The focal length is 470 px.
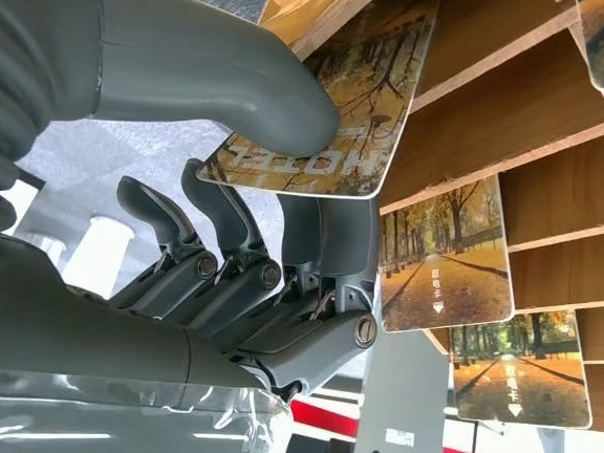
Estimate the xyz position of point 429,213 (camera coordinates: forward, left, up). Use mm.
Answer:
(152, -42, 4)

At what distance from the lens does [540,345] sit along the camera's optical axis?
14.8 cm

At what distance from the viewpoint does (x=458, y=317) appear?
13.7cm

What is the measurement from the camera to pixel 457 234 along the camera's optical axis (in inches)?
5.56

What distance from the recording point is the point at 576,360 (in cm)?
13.8

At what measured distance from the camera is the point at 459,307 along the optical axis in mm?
137

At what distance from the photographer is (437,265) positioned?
0.481ft

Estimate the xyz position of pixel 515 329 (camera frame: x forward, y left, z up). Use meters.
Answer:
(0.155, -0.074, -0.036)

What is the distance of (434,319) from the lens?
14.5 centimetres

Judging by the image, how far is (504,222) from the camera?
130mm

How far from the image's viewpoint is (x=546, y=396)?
5.75 inches

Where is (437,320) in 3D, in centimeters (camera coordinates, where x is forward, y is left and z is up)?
(14.4, -4.3, -2.9)
